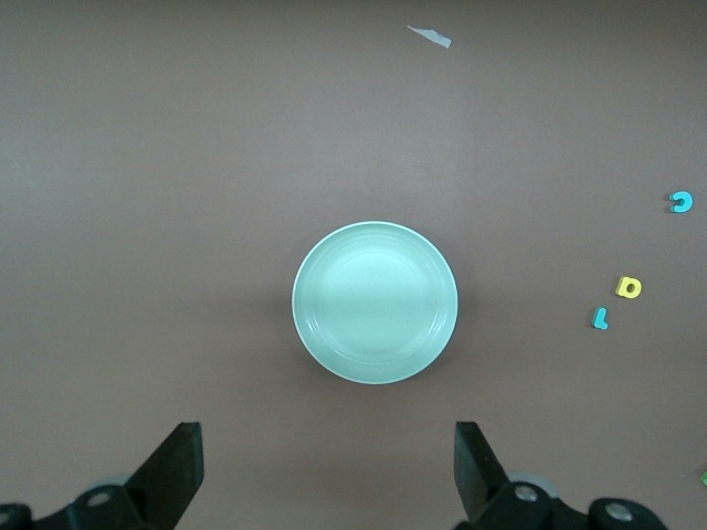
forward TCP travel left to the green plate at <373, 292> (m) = 0.366
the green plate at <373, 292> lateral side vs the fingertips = right
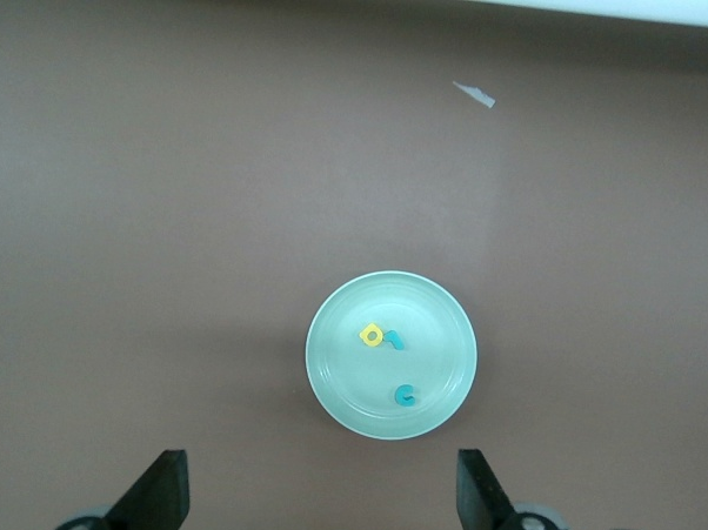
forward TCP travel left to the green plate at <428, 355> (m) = 0.378
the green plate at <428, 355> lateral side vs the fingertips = right
